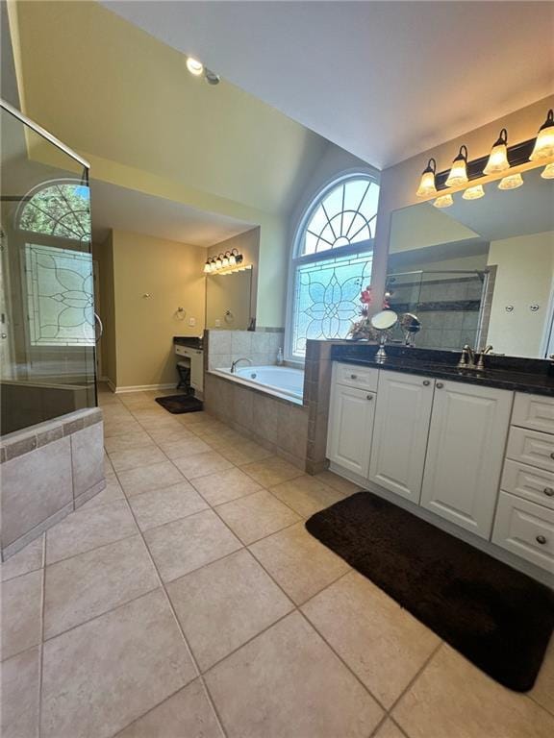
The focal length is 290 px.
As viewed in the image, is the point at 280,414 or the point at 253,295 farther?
the point at 253,295

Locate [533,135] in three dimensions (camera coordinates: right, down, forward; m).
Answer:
(1.51, -1.38, 1.70)

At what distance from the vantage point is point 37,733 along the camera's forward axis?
0.76 meters

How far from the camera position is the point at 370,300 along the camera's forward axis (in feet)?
8.54

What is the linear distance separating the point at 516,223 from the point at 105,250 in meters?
5.14

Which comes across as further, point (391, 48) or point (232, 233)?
point (232, 233)

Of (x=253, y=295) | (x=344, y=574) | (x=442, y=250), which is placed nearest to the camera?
(x=344, y=574)

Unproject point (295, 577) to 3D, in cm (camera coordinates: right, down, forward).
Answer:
(8, 93, 129)

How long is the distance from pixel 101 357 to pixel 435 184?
532cm

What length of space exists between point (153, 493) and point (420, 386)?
5.87ft

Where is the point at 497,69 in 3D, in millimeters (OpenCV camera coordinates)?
(1158, -1572, 1512)

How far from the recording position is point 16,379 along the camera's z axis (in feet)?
8.09

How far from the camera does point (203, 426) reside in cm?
314

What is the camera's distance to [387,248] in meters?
2.49

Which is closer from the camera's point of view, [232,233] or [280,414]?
[280,414]

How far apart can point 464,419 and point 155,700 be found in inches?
63.6

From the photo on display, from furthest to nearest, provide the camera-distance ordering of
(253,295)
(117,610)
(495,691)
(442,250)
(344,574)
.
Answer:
(253,295)
(442,250)
(344,574)
(117,610)
(495,691)

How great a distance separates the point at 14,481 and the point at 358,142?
300cm

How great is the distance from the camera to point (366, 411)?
1929mm

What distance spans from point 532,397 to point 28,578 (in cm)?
230

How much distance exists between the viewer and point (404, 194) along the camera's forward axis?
7.69 feet

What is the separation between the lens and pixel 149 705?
83cm

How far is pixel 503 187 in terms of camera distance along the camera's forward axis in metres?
1.82
